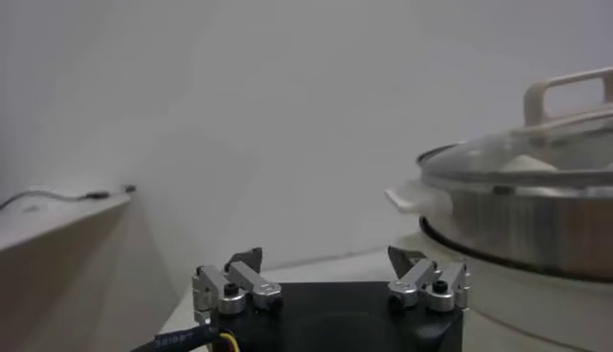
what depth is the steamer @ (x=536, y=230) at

21.3cm

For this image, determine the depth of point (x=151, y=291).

66.7cm

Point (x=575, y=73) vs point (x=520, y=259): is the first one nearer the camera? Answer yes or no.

No

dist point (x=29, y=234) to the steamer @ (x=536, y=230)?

54.9cm

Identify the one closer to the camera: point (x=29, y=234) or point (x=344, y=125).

Point (x=29, y=234)

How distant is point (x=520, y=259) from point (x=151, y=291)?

68.4cm

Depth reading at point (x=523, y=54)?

60.1cm

